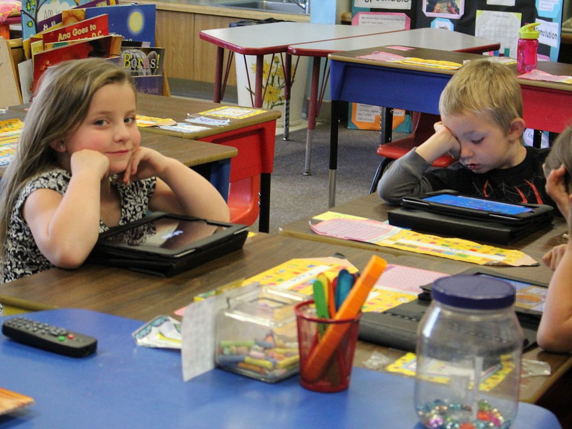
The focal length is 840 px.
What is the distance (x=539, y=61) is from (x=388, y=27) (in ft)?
7.99

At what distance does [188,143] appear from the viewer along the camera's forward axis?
92.8 inches

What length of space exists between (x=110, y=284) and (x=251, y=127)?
1.47m

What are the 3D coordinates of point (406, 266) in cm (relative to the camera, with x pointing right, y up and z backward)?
(21, -9, -146)

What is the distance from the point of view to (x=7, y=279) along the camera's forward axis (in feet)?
5.19

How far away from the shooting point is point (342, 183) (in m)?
4.66

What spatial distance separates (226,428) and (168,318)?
30 cm

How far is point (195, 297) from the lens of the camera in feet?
4.14

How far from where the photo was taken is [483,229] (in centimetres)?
167

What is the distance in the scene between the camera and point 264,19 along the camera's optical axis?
20.7 feet

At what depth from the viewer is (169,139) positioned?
2410 millimetres

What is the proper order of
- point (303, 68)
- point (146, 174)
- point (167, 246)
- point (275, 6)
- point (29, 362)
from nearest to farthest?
point (29, 362) → point (167, 246) → point (146, 174) → point (303, 68) → point (275, 6)

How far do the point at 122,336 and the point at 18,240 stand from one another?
1.80 ft

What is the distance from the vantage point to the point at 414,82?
3.39 m

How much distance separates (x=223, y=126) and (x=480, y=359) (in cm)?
180

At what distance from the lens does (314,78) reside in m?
4.54

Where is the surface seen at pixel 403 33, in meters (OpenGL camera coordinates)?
(0.66, 1.01, -4.70)

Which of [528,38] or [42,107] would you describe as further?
[528,38]

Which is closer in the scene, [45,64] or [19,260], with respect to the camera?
[19,260]

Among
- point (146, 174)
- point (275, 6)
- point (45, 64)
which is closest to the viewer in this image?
point (146, 174)

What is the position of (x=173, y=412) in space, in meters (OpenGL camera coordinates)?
(-0.12, -0.21, -0.89)

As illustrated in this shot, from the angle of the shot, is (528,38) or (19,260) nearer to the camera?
(19,260)

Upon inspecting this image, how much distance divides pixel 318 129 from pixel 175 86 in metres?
1.69
